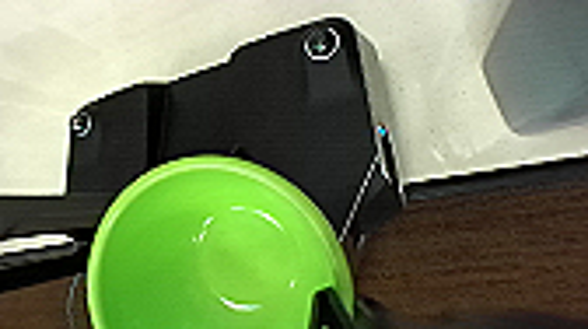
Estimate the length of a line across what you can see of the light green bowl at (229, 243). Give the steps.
Physical span ~ 11.8 cm
Endpoints: (96, 243), (337, 243)
Apparent span = 337 - 96 = 241 px
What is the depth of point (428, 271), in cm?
67.2
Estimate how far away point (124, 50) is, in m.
1.01
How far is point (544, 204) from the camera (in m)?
0.63
